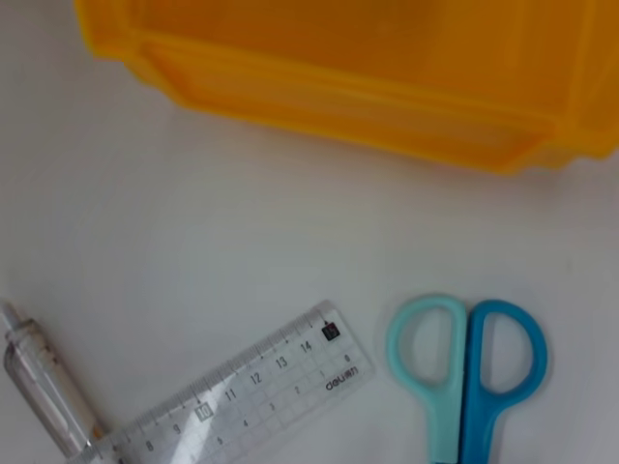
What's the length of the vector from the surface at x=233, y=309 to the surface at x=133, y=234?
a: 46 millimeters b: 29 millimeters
a
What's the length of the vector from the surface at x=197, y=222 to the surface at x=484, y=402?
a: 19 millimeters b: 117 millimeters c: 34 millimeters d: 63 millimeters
b
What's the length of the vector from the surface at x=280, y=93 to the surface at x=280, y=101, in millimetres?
8 millimeters
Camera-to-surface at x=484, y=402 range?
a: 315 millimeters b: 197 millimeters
b
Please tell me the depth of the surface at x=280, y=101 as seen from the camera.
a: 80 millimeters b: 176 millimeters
b
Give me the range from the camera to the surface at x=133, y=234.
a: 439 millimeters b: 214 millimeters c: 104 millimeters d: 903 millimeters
b
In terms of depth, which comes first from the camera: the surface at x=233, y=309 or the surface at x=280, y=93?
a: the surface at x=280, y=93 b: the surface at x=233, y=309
a
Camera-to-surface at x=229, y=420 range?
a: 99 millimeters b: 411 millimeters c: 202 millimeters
c
